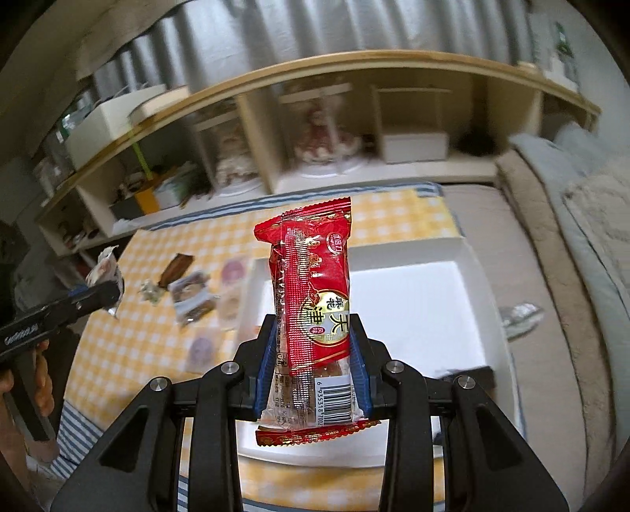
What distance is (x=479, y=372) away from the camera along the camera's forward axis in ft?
0.634

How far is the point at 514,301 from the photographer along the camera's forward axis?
0.274 m

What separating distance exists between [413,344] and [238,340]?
213 mm

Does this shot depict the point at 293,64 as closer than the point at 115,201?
Yes

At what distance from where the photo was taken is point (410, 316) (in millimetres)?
288

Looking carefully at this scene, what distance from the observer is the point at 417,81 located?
0.492m

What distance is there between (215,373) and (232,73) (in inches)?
32.07

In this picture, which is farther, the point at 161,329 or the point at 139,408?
the point at 161,329

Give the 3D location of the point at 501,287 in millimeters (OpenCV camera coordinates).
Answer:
(302, 48, 295)

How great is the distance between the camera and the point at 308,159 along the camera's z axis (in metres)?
0.558

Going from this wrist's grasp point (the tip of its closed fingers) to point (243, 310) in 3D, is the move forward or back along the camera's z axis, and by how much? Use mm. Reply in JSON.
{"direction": "forward", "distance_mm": 172}

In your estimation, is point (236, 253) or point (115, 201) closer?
point (236, 253)

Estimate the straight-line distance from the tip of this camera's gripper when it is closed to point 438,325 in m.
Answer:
0.220

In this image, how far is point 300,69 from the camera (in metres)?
0.346

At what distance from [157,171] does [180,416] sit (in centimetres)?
86.0

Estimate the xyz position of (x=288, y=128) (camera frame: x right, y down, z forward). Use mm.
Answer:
(-58, -323, 547)

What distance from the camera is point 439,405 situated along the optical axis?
0.062 meters

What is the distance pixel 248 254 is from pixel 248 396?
37.0 centimetres

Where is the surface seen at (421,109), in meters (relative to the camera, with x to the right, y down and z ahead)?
(0.278, -0.370, 0.483)

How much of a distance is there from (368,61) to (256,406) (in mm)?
488

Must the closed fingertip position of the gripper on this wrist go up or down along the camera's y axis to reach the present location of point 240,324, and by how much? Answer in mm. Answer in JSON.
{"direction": "down", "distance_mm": 47}

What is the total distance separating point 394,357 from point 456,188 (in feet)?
1.343

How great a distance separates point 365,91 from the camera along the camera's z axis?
1.625 ft

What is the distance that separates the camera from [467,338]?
9.73 inches

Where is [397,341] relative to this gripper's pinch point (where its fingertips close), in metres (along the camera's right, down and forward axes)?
(0.105, 0.066, 0.142)

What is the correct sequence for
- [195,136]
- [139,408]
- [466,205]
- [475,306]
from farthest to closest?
[195,136], [466,205], [475,306], [139,408]

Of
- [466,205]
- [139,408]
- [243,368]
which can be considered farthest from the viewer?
[466,205]
